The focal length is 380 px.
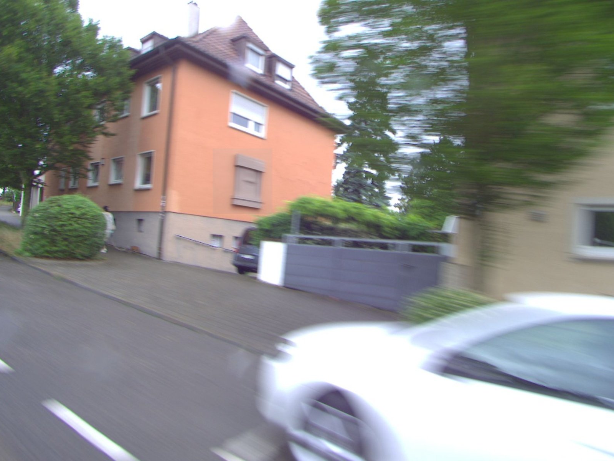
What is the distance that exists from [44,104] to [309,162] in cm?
1151

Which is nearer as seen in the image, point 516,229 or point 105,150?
point 516,229

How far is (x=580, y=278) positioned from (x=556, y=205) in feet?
4.57

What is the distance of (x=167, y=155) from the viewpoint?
14.4 m

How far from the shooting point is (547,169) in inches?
169

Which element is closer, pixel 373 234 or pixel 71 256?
pixel 71 256

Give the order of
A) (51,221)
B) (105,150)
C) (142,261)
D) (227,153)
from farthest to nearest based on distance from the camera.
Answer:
(105,150) → (227,153) → (142,261) → (51,221)

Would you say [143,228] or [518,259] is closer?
[518,259]

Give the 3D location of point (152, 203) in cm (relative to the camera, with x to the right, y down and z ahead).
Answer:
(-603, -102, 1499)

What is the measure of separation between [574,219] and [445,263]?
2509 millimetres

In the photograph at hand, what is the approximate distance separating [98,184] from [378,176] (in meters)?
18.1

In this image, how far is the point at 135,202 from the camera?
15.9 m

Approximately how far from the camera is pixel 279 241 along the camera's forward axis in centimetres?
1097

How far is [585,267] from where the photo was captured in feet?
22.6

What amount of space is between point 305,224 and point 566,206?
6.61 meters

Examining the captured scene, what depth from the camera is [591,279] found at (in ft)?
22.5

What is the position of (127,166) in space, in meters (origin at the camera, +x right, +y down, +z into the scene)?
(-7.70, -2.62, 16.60)

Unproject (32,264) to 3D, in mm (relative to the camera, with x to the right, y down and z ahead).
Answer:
(-7228, 878, 10164)

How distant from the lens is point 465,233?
803 centimetres

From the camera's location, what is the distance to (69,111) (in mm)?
13433

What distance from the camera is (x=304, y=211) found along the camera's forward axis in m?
11.1

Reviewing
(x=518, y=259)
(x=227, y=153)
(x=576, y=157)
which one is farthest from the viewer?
(x=227, y=153)

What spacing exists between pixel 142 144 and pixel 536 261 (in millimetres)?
14684
